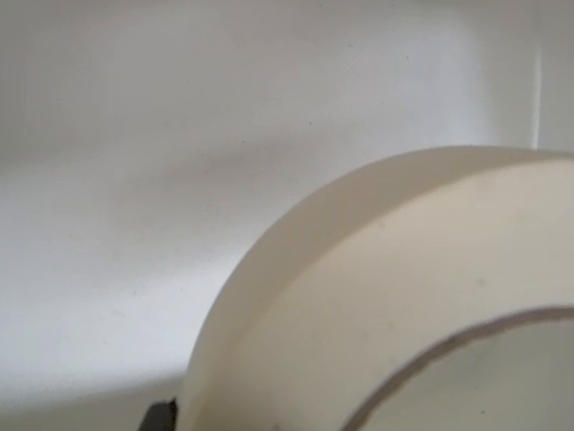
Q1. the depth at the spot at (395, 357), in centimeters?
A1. Its depth is about 7 centimeters.

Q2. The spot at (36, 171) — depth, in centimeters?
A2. Roughly 22 centimeters from the viewpoint.

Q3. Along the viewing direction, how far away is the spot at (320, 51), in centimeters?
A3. 26 centimeters.

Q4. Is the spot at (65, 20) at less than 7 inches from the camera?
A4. no

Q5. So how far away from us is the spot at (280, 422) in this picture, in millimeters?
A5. I'd estimate 73 millimeters.

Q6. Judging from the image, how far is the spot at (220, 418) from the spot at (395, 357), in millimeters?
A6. Straight line: 24 millimeters.

